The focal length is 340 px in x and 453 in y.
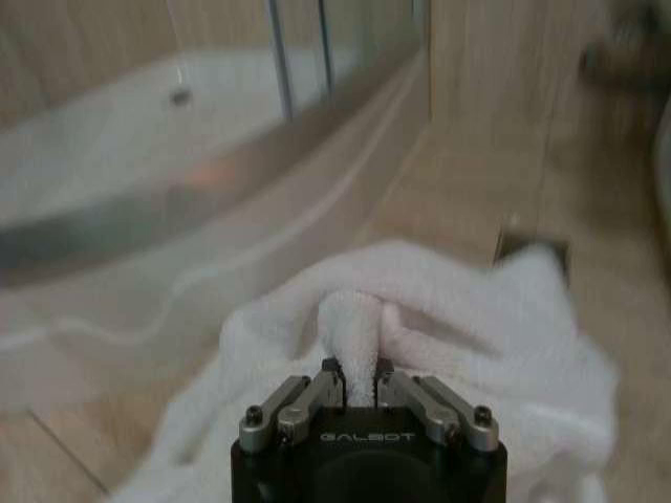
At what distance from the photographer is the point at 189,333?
44.7cm

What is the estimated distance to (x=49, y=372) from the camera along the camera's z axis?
1.341 feet

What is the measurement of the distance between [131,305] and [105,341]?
0.052m

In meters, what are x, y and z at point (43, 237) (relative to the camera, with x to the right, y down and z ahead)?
(-0.312, -0.011, 0.352)

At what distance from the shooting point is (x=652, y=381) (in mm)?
362

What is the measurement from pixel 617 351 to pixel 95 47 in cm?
122.2

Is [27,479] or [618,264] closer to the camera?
[27,479]

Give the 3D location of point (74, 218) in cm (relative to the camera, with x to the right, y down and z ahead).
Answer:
(-28.3, -2.6, 35.7)

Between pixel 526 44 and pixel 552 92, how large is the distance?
0.093m

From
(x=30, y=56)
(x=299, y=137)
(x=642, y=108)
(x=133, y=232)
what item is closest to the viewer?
(x=133, y=232)

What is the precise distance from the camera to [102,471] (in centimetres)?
37.1

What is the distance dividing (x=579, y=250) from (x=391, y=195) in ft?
1.008

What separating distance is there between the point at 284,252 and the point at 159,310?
0.543ft

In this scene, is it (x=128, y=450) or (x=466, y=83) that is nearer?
(x=128, y=450)

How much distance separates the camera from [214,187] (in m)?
0.388

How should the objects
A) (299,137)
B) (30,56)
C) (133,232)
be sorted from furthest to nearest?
(30,56)
(299,137)
(133,232)

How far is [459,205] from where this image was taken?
23.74 inches

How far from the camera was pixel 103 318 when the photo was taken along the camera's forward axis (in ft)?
1.312

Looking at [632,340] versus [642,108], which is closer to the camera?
[632,340]

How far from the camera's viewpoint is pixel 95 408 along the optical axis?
0.426 metres

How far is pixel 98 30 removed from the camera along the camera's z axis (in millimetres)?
916

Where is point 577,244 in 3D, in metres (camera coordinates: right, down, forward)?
(0.351, -0.008, 0.505)

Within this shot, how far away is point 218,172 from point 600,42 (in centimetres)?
70.7
